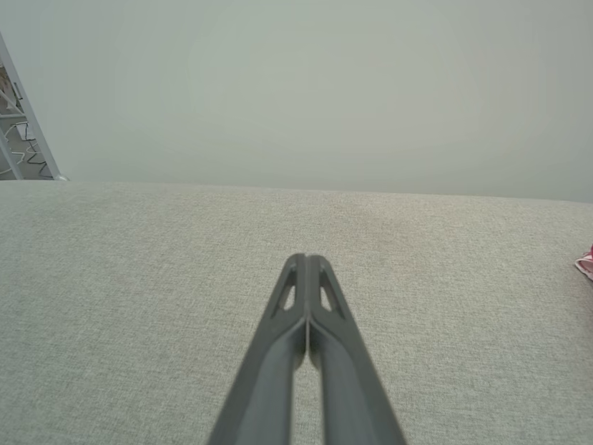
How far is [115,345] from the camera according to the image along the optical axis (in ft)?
0.820

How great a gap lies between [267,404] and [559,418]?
0.227 metres

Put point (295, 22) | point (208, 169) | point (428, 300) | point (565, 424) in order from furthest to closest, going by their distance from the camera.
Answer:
point (208, 169) → point (295, 22) → point (428, 300) → point (565, 424)

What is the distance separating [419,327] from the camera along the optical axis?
25.6 centimetres

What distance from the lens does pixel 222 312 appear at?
0.272 meters

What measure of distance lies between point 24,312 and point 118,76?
20.85 inches

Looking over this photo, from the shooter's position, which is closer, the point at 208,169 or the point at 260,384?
the point at 260,384

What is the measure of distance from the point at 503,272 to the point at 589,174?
420 mm

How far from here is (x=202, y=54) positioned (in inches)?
23.75

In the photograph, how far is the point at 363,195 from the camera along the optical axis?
458 mm

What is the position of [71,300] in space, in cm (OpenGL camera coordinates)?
(-18.8, -6.5, -28.7)

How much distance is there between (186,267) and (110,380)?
11.4 centimetres

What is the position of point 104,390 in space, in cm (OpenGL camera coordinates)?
(-12.4, -10.9, -22.1)

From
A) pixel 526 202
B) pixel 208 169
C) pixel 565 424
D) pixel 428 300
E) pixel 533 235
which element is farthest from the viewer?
pixel 208 169

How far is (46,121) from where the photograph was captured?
0.756 m

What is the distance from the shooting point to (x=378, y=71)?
21.92 inches

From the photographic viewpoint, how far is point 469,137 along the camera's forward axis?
581 millimetres

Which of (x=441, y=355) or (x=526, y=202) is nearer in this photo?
(x=441, y=355)

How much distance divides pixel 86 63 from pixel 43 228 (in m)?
0.426

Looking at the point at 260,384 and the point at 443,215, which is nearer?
the point at 260,384

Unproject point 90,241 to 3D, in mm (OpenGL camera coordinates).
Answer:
(-214, -20, -360)

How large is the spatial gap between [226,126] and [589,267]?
1.897 ft

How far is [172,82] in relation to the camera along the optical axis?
2.110ft
